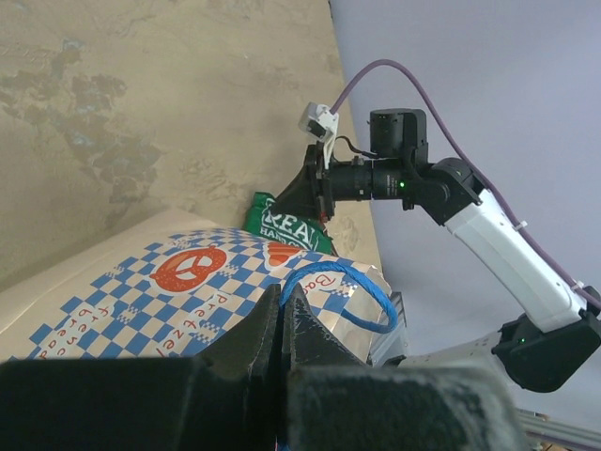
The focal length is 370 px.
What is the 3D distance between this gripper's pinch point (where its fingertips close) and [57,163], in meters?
0.342

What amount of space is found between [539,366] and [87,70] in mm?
635

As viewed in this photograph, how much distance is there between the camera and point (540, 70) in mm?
633

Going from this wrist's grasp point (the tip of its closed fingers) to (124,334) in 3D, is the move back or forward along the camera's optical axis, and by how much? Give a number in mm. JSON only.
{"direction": "forward", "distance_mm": 59}

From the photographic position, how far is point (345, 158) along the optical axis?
2.592 ft

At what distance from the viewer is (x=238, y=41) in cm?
56.5

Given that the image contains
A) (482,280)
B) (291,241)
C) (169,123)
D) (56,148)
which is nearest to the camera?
(56,148)

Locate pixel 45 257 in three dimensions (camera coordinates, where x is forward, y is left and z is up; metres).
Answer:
(0.357, 0.257, -0.029)

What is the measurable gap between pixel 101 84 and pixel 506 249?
51.3 cm

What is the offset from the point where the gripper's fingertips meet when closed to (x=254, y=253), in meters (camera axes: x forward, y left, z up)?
(0.121, 0.030, 0.007)

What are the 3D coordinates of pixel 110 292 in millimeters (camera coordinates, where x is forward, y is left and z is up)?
(242, 130, -43)

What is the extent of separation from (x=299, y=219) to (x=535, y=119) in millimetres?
470

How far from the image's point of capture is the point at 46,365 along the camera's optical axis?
1.29 inches

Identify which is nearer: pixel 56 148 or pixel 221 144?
pixel 56 148

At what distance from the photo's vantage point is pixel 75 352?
20.8 centimetres

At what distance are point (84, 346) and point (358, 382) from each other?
0.229 metres

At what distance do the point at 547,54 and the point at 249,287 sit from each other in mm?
687

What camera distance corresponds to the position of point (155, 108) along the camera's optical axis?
1.489ft

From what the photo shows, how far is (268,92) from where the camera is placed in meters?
0.613

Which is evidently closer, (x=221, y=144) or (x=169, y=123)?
(x=169, y=123)

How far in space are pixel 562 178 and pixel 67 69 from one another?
77.4cm

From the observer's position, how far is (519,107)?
0.666 m

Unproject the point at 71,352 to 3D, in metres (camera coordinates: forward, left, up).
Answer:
(0.209, 0.135, -0.072)

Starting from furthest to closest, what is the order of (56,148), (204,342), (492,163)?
(492,163) → (56,148) → (204,342)

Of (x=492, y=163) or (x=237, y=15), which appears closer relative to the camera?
(x=237, y=15)

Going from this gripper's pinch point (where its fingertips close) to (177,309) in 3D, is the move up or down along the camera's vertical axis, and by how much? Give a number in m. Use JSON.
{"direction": "down", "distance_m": 0.023}

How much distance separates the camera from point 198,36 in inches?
20.04
